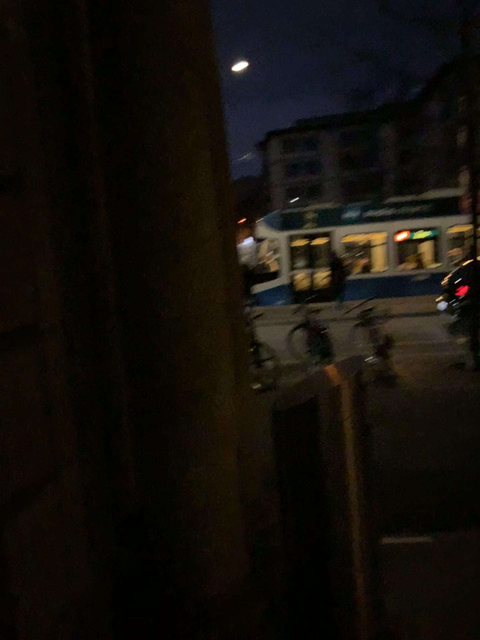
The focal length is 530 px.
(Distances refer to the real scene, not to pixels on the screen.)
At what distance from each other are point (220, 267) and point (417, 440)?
10.9 feet

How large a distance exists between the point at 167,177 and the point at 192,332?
21.3 inches

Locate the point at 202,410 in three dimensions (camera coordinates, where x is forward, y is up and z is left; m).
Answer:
(1.91, -0.35, 0.13)

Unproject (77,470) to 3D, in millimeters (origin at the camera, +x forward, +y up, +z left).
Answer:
(2105, -618, 636)

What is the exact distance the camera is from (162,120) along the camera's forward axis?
181 centimetres

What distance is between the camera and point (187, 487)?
192 cm

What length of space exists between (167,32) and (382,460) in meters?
3.42

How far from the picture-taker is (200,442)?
1.92 meters

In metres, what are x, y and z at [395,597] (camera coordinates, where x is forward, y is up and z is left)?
(2.21, -1.18, -0.65)

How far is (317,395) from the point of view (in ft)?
6.30

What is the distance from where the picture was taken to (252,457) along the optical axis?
2.67 m

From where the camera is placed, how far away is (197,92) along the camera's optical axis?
1896 millimetres

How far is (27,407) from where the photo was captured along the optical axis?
180 cm

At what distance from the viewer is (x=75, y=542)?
2.04m

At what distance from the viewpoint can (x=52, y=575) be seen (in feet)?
6.16
